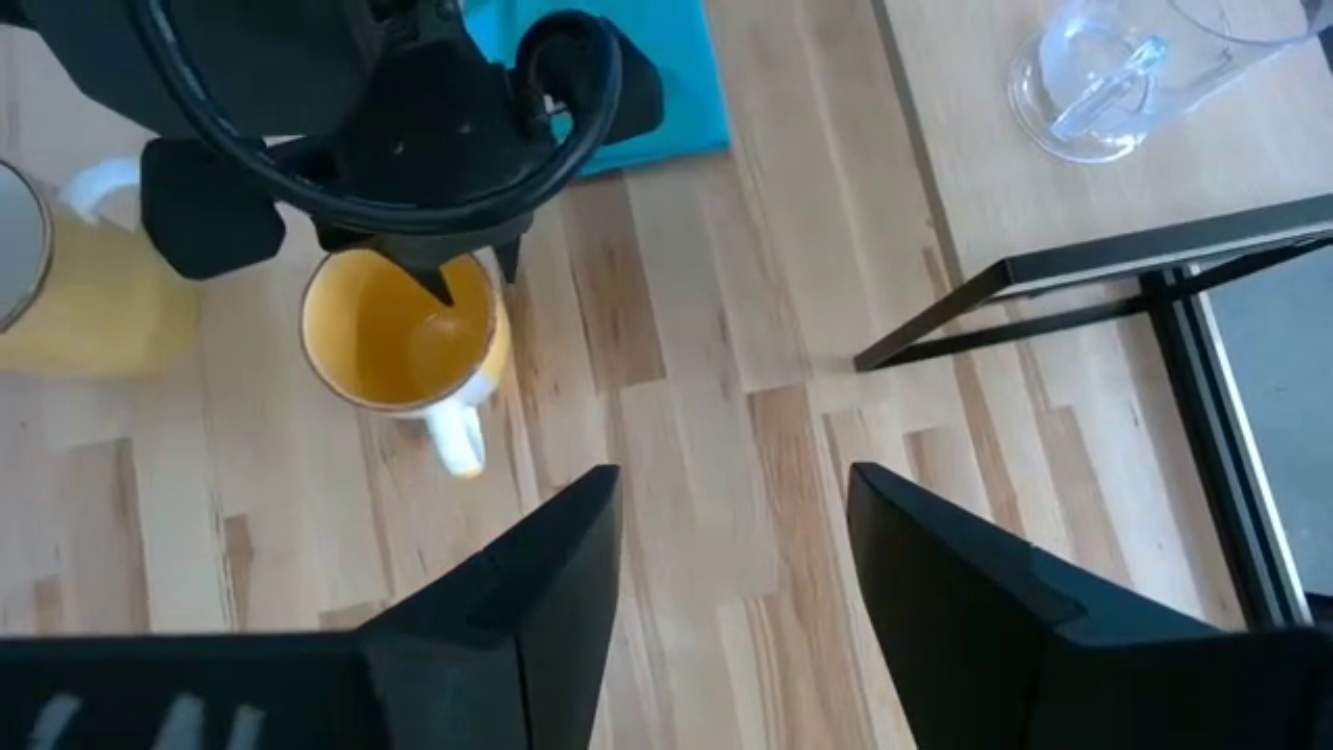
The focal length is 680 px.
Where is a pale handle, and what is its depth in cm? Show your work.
Pixel: (113, 176)
Edges: (75, 210), (130, 158)
Size in the image = √((130 − 75)² + (210 − 158)²) = 76 px
True size ≈ 3.3 cm
Depth = focal length × true size / size in the image = 680 × 3.3 / 76 = 29.5 cm
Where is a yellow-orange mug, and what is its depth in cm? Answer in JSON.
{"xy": [405, 353], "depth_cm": 38.2}
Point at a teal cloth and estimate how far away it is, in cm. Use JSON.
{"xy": [692, 90], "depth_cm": 42.4}
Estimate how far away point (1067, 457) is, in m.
0.423
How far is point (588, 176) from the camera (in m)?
0.424
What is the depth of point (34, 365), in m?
0.318
